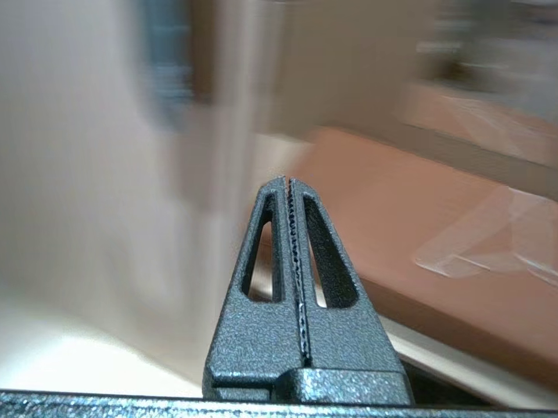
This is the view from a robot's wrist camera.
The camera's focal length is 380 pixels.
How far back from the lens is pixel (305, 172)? 85.0 centimeters
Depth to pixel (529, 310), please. 66.2 centimeters
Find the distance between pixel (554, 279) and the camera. 71.0 centimeters
